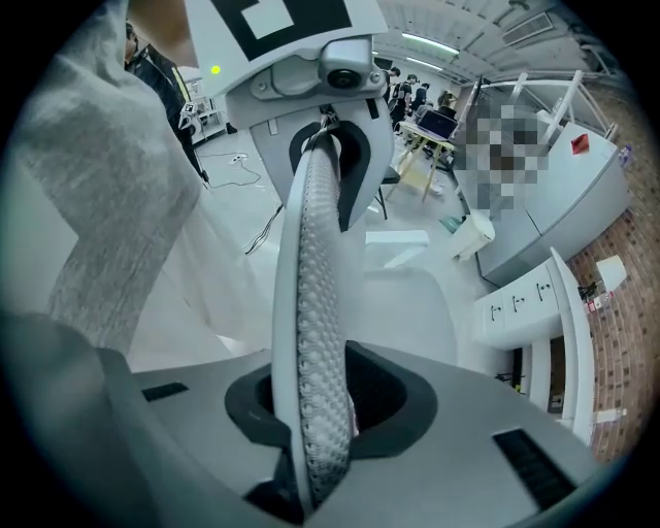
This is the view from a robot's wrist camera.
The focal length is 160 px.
Prompt: More than 3.7 ft between the camera and the spot at pixel (244, 132)?
Response: Yes.

Prompt: which one closer to camera, the spot at pixel (207, 165) or the spot at pixel (293, 143)?
Response: spot at pixel (293, 143)

Prompt: distance from the spot at pixel (207, 165) to the spot at pixel (460, 310)? I need it in feet. Leave out the unit.
Response: 10.8

Prompt: Give me the depth of the spot at pixel (261, 206). I need it in feet. Leave out the unit.
Response: 4.0

Prompt: At what distance from the camera does the spot at pixel (429, 252) appear? I need it in feet. Leave out the unit.
Response: 3.9

Prompt: How far back from the lens is the spot at pixel (424, 176)? I need it in feet. Leave out the unit.
Response: 4.6

